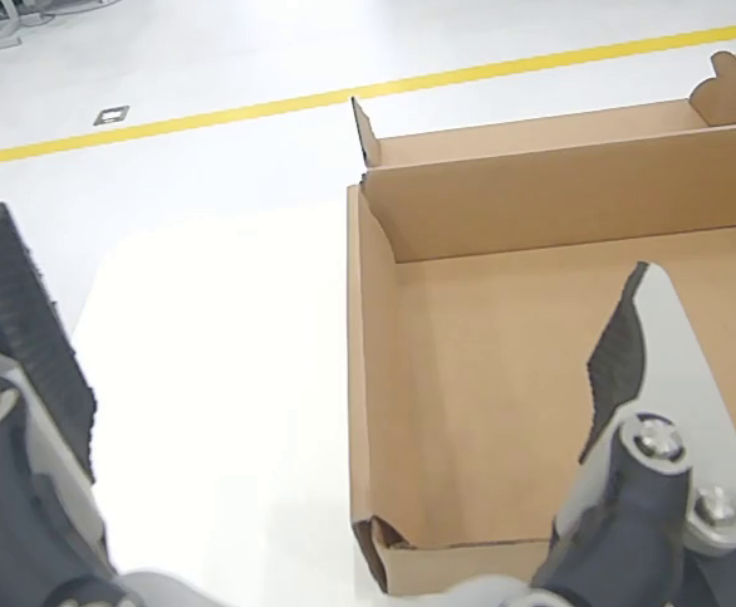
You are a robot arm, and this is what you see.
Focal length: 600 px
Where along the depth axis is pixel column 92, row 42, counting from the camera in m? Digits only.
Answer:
2.70
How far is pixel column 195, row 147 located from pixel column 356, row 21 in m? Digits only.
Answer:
1.01
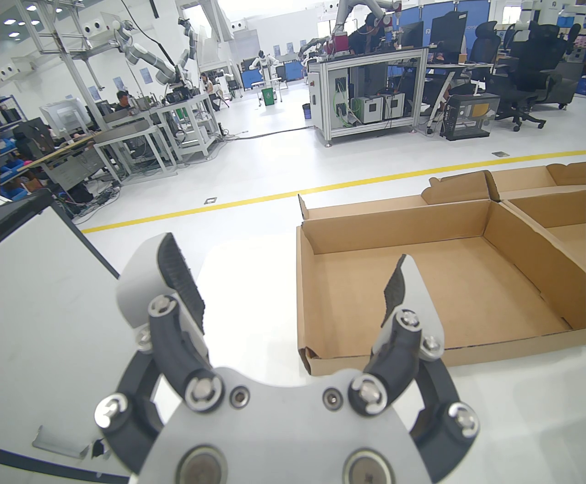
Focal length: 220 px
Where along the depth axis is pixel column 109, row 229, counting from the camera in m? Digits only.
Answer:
2.24
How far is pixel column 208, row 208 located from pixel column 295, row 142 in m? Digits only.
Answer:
1.79
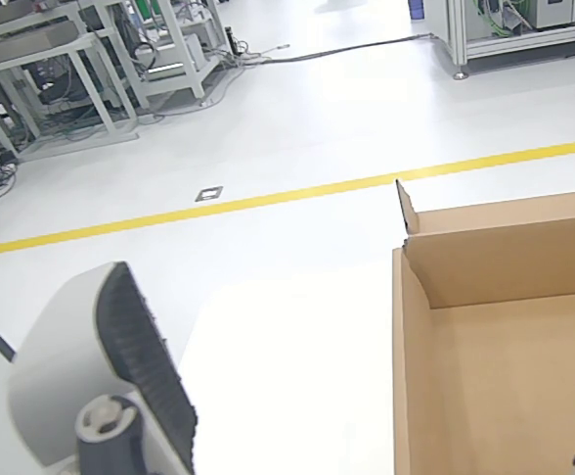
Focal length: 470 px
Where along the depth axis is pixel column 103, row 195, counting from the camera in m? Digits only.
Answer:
2.80
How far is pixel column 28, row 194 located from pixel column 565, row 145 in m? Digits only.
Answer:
3.02
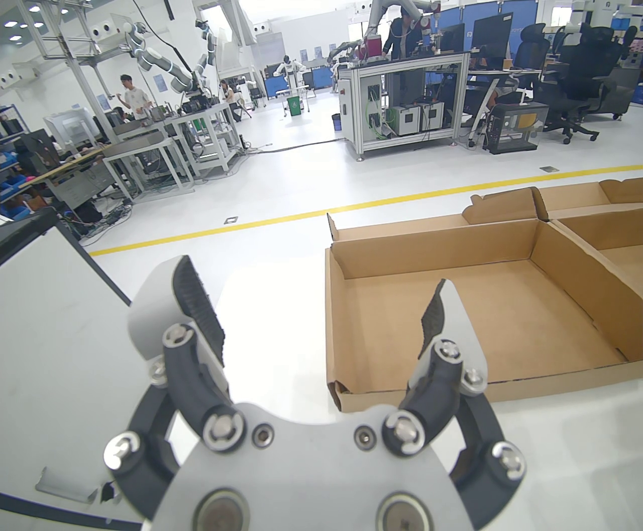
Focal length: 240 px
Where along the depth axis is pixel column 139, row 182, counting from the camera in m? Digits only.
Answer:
3.41
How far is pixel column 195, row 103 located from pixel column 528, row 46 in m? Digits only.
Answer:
3.94
